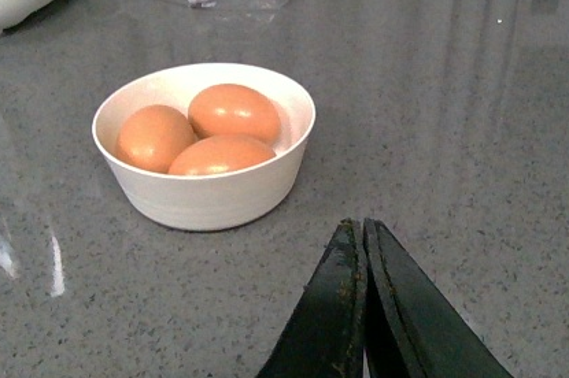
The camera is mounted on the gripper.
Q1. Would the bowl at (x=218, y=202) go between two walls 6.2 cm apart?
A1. No.

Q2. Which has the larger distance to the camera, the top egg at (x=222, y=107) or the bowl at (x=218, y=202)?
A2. The top egg.

